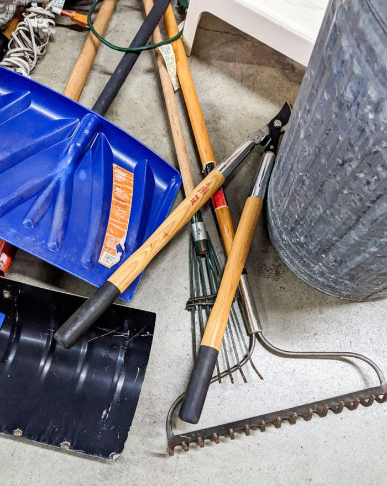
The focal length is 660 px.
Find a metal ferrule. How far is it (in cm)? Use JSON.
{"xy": [249, 306], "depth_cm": 117.4}
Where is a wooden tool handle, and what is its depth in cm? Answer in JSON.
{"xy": [197, 122], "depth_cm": 132.1}
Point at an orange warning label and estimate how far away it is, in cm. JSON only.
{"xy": [117, 216], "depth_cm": 120.3}
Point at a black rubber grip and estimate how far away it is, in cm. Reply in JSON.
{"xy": [198, 384], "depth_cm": 104.0}
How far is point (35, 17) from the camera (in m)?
1.37
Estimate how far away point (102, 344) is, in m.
1.17
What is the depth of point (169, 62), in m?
1.38
